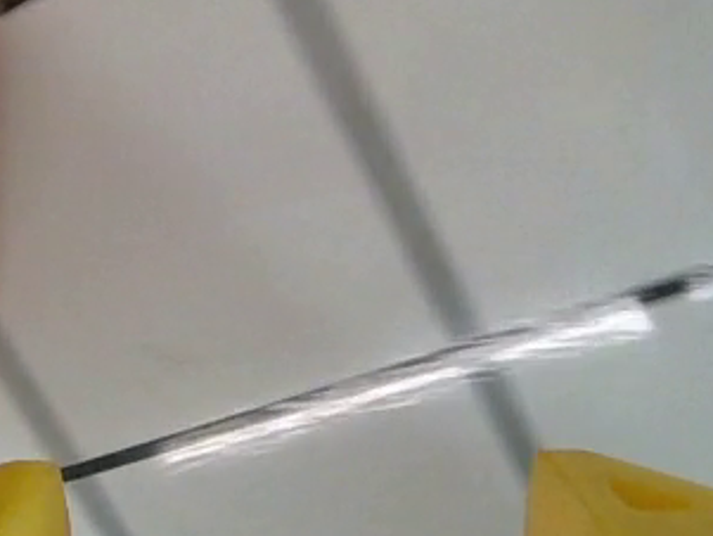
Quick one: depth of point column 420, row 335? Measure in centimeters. Roughly 19.0 centimeters.
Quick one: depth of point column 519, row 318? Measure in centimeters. Roughly 18.5 centimeters.
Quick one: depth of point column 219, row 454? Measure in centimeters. Roughly 21.2 centimeters.
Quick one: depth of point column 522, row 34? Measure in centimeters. Roughly 16.0 centimeters.
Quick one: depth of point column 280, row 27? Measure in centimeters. Roughly 16.5 centimeters.
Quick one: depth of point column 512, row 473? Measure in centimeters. Roughly 20.1 centimeters.
